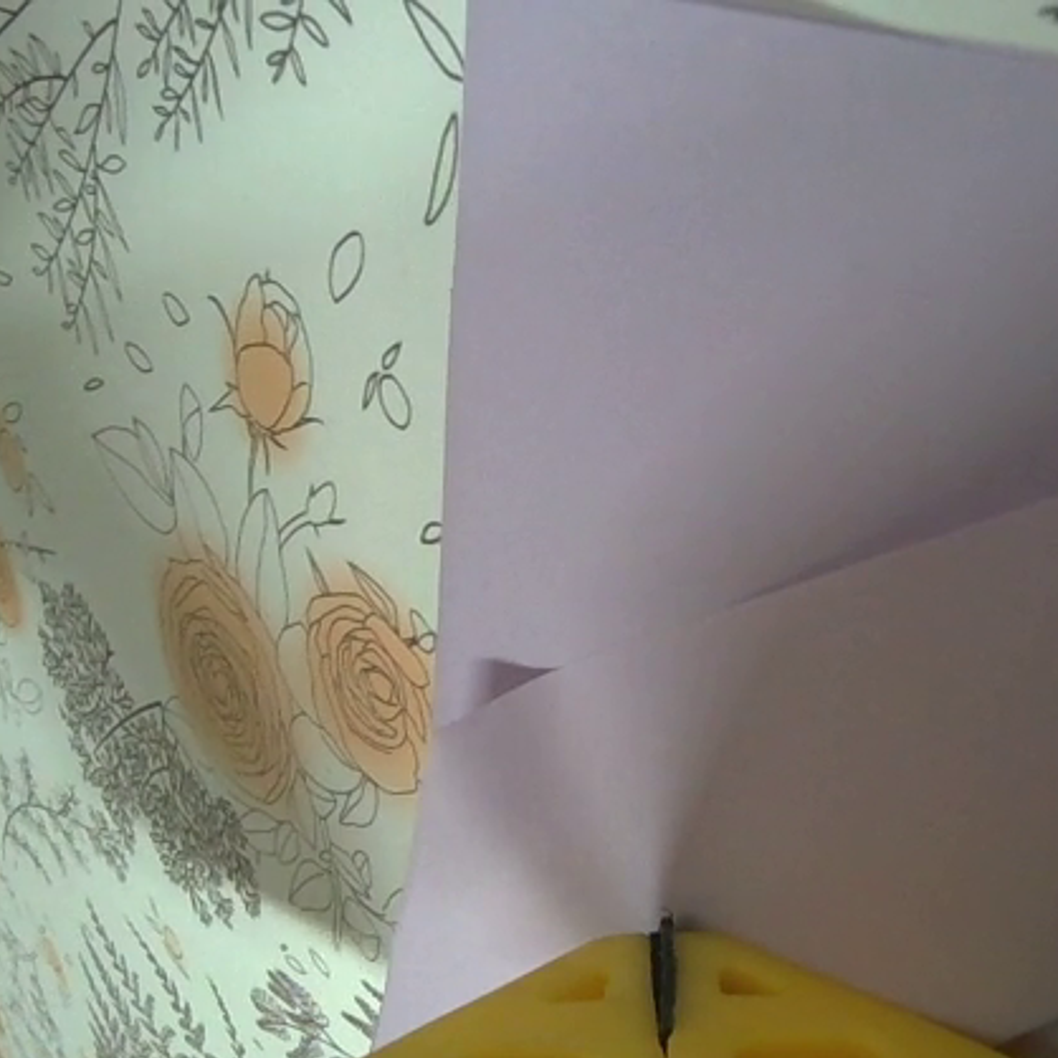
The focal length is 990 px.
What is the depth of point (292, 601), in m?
0.12
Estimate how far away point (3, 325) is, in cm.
16.6
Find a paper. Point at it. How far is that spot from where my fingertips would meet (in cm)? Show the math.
Where the fingertips would meet: at (665, 983), depth ≈ 9.3 cm
Paper: at (995, 770), depth ≈ 6.6 cm
Ahead = object depth - fingertip depth = 6.6 - 9.3 = -2.7 cm
Right of the fingertips ≈ 2.2 cm
Down from the fingertips ≈ -2.5 cm
Total distance = √(ahead² + right² + down²) = √((-2.7)² + 2.2² + (-2.5)²) = 4.3 cm
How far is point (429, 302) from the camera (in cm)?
9.0
